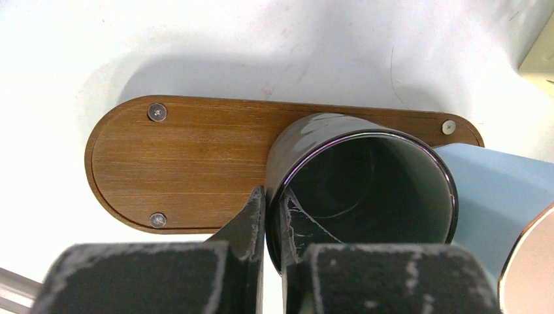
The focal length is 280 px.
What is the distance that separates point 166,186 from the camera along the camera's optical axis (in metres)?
0.198

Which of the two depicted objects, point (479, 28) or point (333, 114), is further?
point (479, 28)

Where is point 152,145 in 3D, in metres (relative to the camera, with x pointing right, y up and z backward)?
(-0.085, 0.008, -0.188)

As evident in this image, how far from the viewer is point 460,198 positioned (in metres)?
0.151

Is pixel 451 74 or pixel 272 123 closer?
pixel 272 123

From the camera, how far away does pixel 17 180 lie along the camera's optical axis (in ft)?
0.675

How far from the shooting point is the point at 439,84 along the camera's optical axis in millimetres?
239

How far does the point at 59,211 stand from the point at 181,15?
0.176 m

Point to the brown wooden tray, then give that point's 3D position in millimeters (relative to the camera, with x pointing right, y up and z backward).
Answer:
(183, 164), at (-67, -5, -195)

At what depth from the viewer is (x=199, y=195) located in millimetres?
204

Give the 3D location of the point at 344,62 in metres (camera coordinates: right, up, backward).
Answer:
(0.052, 0.075, -0.221)

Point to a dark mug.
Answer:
[366,183]

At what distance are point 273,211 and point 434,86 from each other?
0.654ft

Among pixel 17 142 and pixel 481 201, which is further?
pixel 17 142

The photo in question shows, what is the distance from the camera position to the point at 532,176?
0.431ft

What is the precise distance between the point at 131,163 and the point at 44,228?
4.06 inches

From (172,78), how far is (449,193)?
18.9 cm

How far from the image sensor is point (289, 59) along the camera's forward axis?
0.213 meters

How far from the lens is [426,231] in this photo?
147mm
